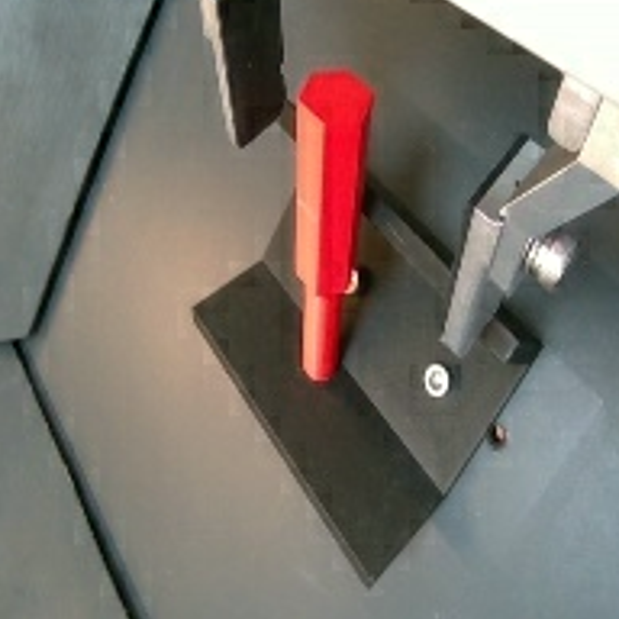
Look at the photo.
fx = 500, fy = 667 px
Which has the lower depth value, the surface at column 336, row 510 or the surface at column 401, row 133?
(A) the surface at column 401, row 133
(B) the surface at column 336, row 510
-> (B)
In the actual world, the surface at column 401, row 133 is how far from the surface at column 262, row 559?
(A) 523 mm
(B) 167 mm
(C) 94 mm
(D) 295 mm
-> (B)
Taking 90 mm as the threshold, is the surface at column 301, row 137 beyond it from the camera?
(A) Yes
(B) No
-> (A)
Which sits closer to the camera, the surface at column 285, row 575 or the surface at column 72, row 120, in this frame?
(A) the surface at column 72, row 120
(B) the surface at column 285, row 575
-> (B)
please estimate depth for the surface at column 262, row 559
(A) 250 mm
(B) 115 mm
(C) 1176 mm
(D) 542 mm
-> (A)
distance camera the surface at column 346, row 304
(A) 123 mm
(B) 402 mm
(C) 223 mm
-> (C)
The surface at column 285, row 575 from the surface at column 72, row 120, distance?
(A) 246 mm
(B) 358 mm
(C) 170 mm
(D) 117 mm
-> (A)
